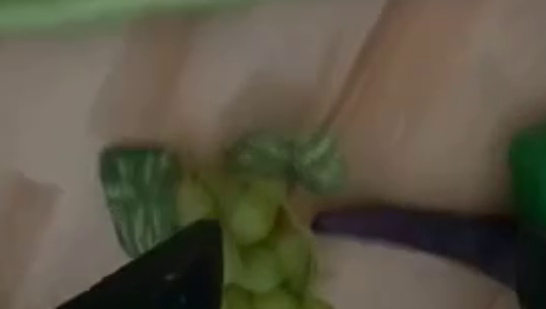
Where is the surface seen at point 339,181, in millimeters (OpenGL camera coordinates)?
(29, -12, -281)

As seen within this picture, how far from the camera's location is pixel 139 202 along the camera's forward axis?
273 millimetres

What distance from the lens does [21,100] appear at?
27.0 centimetres

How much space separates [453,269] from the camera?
1.118 feet

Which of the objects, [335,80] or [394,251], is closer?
[335,80]

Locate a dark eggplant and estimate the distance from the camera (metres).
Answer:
(419, 236), 0.315 metres

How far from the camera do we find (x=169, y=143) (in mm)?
288

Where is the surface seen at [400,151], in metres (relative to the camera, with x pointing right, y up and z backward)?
(0.061, 0.001, -0.308)

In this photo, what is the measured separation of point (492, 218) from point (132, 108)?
0.184 meters

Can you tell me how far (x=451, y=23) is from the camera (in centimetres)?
28.7

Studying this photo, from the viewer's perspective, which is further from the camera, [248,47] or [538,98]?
[538,98]

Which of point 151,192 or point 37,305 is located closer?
point 151,192

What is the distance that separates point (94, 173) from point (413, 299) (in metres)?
0.174

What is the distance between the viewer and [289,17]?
274 mm

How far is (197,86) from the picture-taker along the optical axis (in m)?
0.279

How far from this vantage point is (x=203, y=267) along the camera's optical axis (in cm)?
9.0

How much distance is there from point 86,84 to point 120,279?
0.667 feet

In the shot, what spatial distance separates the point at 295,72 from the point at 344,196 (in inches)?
2.62
